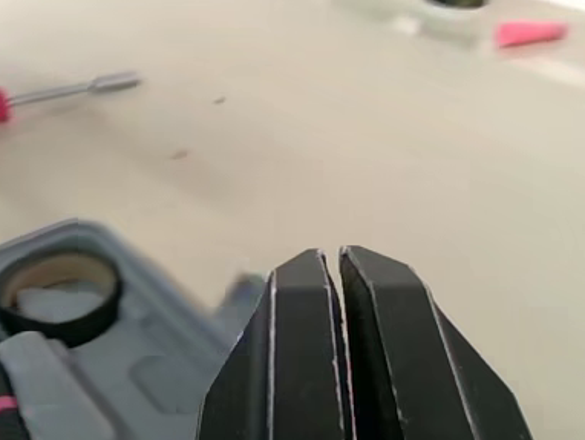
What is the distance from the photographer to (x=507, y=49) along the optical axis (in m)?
0.497

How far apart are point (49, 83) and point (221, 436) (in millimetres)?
373

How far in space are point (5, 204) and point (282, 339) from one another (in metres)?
0.240

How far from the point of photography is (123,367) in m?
0.182

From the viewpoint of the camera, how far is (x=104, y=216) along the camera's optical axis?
0.856ft

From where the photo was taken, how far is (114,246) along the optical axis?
220 mm

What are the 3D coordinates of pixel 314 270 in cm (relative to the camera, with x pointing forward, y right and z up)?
(8.2, 0.3, -0.7)

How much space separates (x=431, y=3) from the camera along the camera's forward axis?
614mm

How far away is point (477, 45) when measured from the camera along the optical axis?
1.642ft

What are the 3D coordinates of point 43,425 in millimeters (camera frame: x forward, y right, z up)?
(159, -68, -56)

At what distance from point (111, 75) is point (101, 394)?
0.266 m

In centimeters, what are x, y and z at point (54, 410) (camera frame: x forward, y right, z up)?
(16.4, -6.6, -5.3)

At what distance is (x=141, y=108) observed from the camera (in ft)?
1.179

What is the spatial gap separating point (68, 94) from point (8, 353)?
0.229 m

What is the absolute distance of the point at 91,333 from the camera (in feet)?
0.630

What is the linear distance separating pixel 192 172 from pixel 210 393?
0.783 feet

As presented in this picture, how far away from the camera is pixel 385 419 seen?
6.1 cm

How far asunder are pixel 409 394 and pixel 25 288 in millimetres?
182
